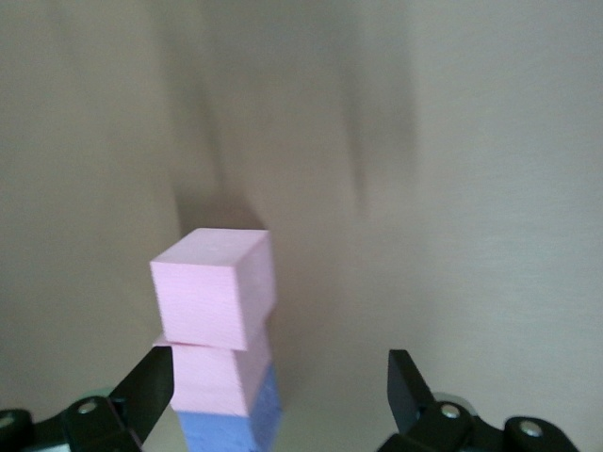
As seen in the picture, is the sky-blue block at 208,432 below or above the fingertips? below
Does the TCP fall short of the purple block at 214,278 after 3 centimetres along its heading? yes
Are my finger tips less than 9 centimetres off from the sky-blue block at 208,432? no
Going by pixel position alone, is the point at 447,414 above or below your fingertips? below
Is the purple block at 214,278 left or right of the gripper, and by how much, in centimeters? left: 4.4 centimetres
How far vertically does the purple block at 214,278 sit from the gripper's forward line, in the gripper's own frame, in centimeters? up: 2.9 centimetres
